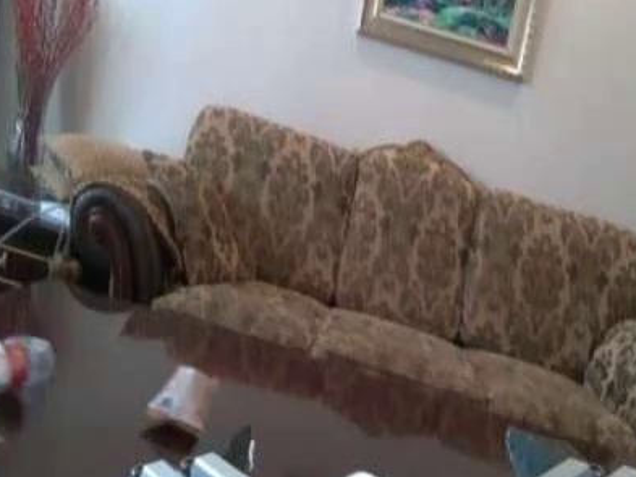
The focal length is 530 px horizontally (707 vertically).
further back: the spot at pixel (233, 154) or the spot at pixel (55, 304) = The spot at pixel (233, 154)
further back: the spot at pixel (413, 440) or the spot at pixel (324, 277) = The spot at pixel (324, 277)
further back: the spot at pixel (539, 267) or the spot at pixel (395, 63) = The spot at pixel (395, 63)
